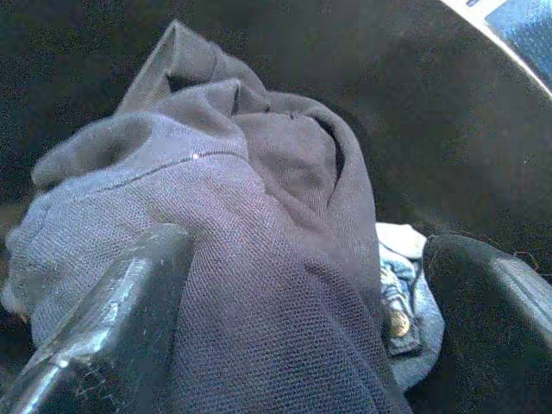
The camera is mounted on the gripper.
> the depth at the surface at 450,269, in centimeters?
Roughly 9.0 centimeters from the viewpoint.
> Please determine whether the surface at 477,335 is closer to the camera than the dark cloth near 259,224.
Yes.
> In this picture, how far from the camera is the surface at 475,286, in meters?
Around 0.078 meters.
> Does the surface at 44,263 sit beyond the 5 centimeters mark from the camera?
Yes.
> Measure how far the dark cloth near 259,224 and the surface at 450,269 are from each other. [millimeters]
It's about 56 millimeters.
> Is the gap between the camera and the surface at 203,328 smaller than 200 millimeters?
Yes.
